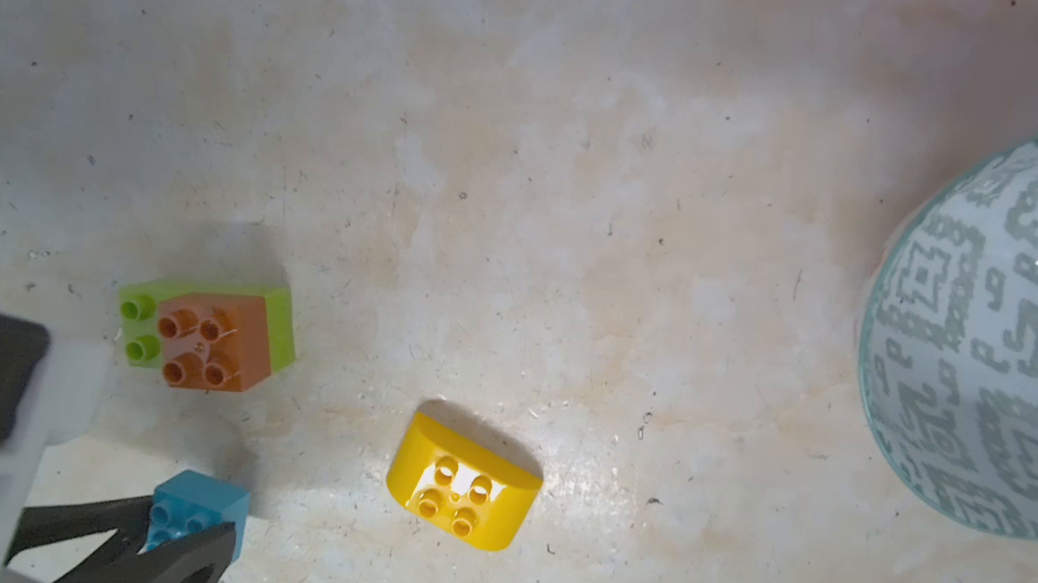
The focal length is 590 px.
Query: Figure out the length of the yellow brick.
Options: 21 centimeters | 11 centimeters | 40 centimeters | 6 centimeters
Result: 6 centimeters
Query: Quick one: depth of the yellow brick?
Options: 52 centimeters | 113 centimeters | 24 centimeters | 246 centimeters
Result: 24 centimeters
